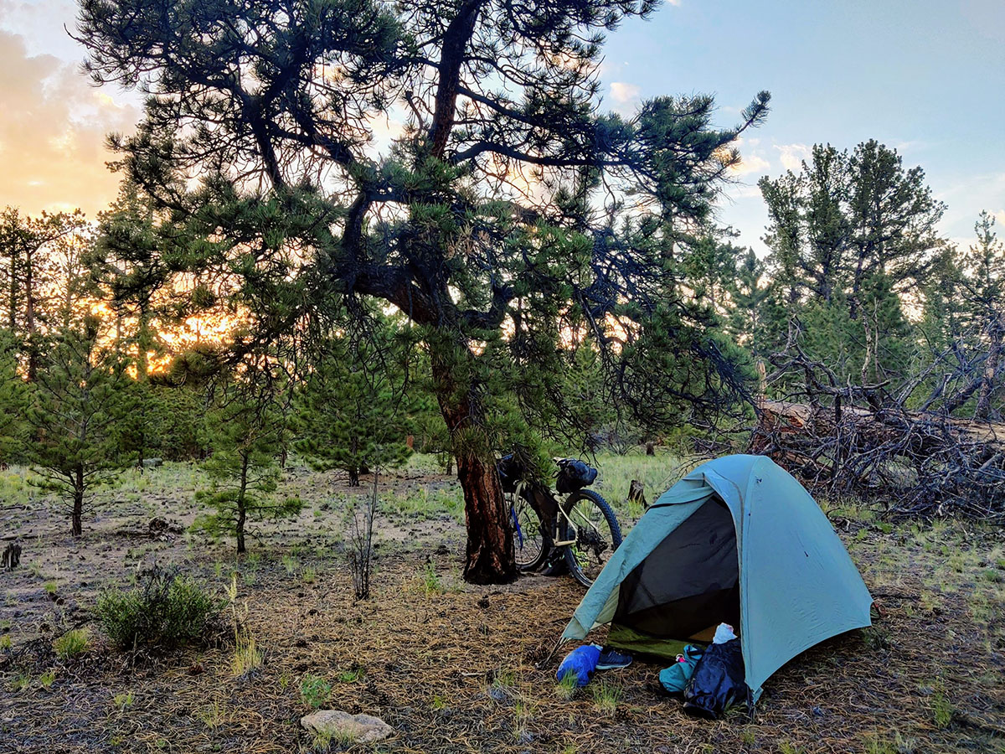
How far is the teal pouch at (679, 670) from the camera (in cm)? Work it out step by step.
Endpoints: (692, 644), (668, 693)
Physical span ≈ 34.6 cm
Span in pixels = sqrt((692 - 668)^2 + (693 - 644)^2) = 55 px
Focal length ≈ 570 px
Depth = focal length * physical span / span in pixels = 570 * 34.6 / 55 = 358.6 cm
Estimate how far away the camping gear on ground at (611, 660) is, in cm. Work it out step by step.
Endpoints: (598, 659), (632, 659)
Physical span ≈ 24.4 cm
Span in pixels = 632 - 598 = 34 px
Depth = focal length * physical span / span in pixels = 570 * 24.4 / 34 = 409.1 cm
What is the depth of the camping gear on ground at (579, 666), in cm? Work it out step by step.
Endpoints: (594, 644), (579, 687)
Physical span ≈ 30.4 cm
Span in pixels = sqrt((594 - 579)^2 + (687 - 644)^2) = 46 px
Depth = focal length * physical span / span in pixels = 570 * 30.4 / 46 = 376.7 cm
